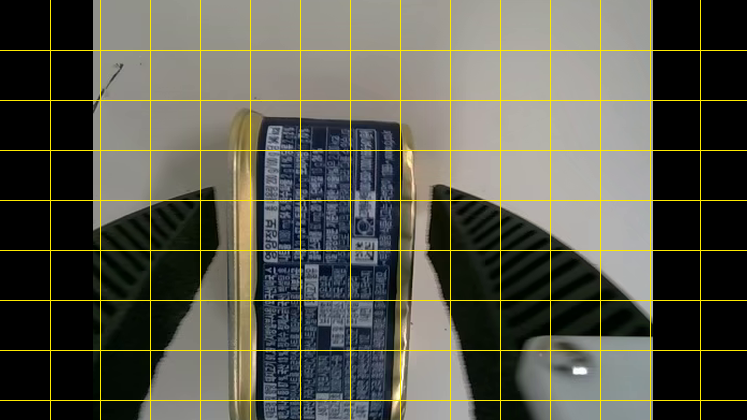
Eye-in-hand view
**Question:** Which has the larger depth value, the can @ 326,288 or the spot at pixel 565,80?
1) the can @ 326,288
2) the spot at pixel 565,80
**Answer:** 2

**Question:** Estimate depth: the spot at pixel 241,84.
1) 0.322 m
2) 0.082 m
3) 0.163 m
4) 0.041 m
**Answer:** 3

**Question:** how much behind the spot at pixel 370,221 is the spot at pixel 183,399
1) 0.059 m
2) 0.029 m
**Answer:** 1

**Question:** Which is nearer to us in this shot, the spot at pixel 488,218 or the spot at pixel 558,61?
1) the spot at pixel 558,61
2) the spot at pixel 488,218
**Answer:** 2

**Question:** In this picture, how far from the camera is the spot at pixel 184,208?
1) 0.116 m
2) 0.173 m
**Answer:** 1

